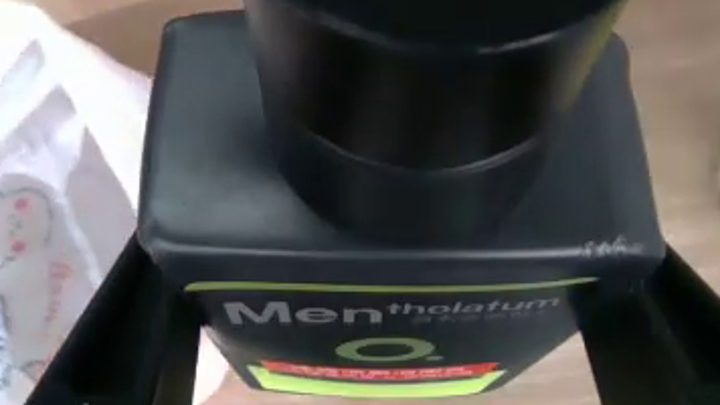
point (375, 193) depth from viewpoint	0.07 m
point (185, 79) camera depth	0.09 m
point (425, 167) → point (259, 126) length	0.03 m
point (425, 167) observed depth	0.06 m
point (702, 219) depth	0.43 m
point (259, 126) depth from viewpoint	0.08 m
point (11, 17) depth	0.44 m
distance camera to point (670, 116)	0.47 m
